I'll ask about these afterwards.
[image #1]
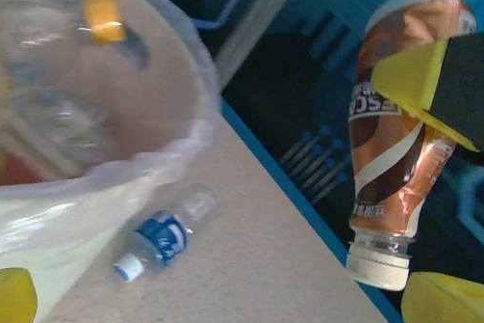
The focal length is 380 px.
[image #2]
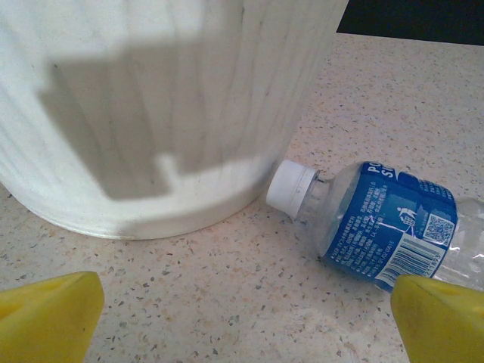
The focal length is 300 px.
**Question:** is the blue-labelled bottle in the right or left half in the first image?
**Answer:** left

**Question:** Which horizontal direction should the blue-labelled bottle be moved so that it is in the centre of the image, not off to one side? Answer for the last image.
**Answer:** left

